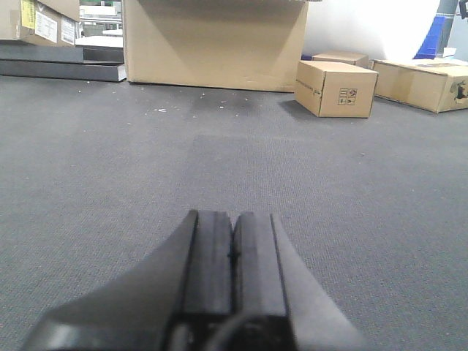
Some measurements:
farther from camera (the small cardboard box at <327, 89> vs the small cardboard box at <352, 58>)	the small cardboard box at <352, 58>
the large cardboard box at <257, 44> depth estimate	89.2 centimetres
